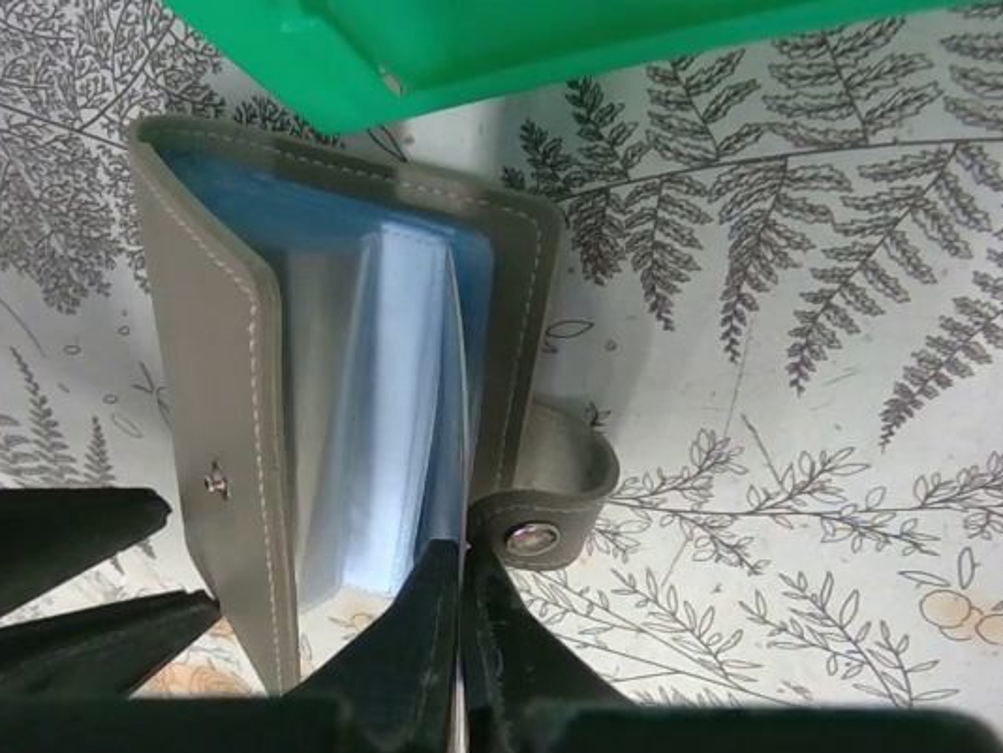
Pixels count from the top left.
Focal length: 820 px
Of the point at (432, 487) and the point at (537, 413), the point at (432, 487) is higher.
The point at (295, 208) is 0.016 metres above the work surface.
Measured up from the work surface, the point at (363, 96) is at 0.036 metres.
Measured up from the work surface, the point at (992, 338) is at 0.000 metres.
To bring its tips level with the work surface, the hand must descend 0.035 metres.
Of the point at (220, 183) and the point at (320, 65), the point at (320, 65) is higher.
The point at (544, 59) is 0.033 metres above the work surface.
